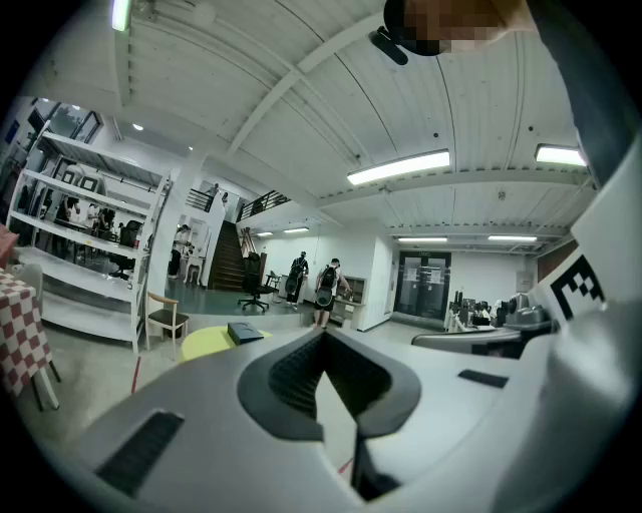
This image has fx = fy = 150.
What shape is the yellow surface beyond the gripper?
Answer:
It looks rounded, with a curved edge.
Estimate the true distance between the table at [206, 342] and the spot at pixel [261, 318]. Roughly is fine.
Answer:
The Euclidean distance from the table at [206, 342] to the spot at pixel [261, 318] measures 1.9 meters.
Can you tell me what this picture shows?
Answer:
It's a wide-angle view past a gripper into a large indoor workspace with white shelves, chairs, a staircase, ceiling lights and a person standing in the background.
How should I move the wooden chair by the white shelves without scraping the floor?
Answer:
Lift it by its frame with a steady grip rather than dragging it.
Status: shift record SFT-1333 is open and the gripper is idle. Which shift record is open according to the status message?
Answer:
SFT-1333
